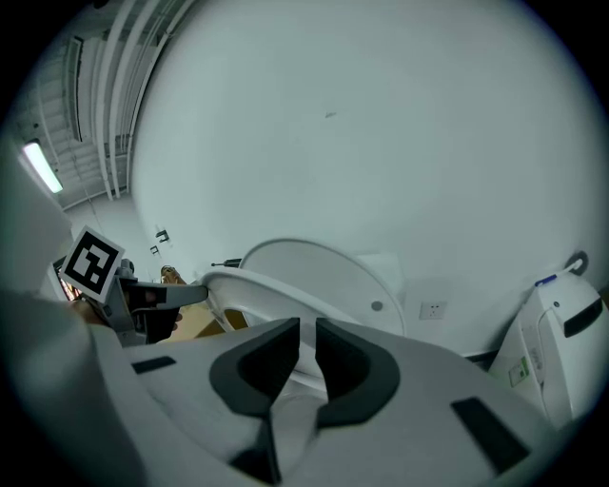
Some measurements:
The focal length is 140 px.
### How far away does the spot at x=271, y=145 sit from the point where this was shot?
36.1 cm

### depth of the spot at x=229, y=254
66.9 cm

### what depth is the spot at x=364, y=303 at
17.7 cm

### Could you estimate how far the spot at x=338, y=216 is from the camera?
37.5 cm

